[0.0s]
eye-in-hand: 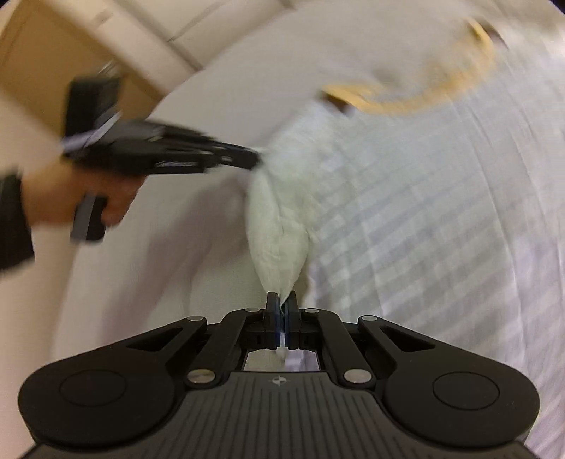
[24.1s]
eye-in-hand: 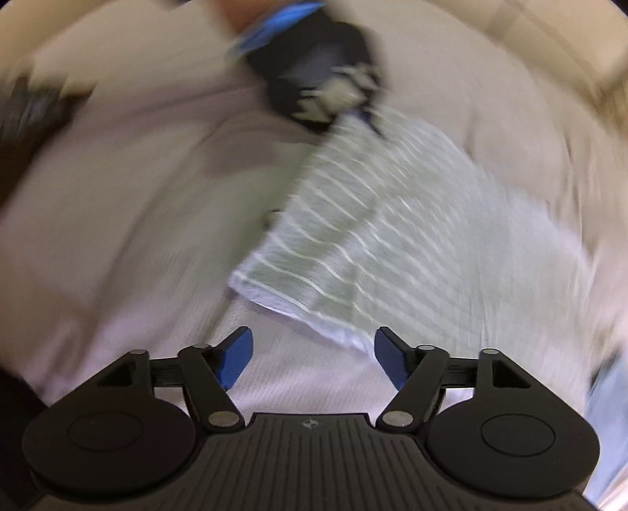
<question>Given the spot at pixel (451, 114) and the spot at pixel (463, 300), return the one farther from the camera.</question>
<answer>The spot at pixel (451, 114), by depth.</answer>
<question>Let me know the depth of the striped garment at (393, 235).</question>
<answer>0.265 m, roughly.</answer>
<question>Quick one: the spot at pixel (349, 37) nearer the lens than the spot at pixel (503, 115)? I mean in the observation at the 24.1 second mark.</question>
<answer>yes</answer>
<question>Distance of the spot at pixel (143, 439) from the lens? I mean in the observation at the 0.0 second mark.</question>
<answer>0.035 m from the camera.</answer>
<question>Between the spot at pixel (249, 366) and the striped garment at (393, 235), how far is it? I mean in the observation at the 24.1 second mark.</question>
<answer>Roughly 0.173 m in a straight line.</answer>
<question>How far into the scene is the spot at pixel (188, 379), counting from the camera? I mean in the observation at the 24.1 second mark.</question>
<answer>I'd estimate 0.071 m.</answer>
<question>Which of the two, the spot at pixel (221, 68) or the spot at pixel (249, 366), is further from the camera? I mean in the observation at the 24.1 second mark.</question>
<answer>The spot at pixel (221, 68) is the more distant one.</answer>
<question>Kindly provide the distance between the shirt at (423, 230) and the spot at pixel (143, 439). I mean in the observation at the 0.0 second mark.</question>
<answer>Around 0.153 m, point to point.</answer>
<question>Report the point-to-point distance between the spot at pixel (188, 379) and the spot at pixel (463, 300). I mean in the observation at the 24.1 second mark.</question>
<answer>Around 0.268 m.</answer>
